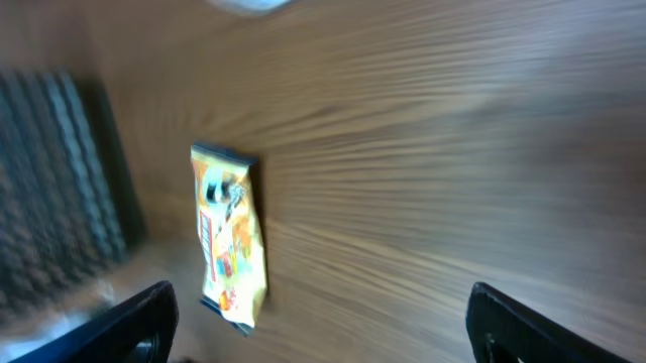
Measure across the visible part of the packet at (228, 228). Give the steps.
Physical size ≈ 21.6 cm
Edge pixels: (223, 148), (236, 327)
Size in the image = √((236 − 223)² + (327 − 148)²) = 179 px
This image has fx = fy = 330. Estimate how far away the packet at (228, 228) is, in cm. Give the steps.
Distance = focal length × physical size ÷ size in the image = 330 × 21.6 ÷ 179 = 39.8 cm
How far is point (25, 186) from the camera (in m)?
0.48
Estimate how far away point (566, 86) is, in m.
0.18
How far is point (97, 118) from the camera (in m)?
0.58
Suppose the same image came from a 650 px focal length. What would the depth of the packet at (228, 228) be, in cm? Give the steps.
Distance = focal length × physical size ÷ size in the image = 650 × 21.6 ÷ 179 = 78.4 cm
